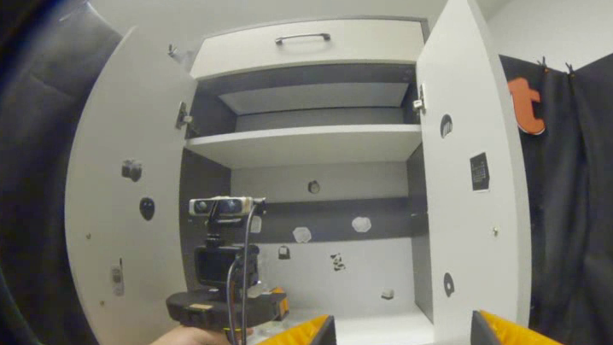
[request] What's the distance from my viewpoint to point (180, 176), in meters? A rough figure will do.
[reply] About 0.51 m
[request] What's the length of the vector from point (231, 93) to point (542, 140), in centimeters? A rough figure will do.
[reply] About 109 cm
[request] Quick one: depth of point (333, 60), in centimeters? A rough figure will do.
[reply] About 52 cm
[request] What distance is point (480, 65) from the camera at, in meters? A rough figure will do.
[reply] About 0.22 m
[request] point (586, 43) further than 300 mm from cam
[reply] Yes
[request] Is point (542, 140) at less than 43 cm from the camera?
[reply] No
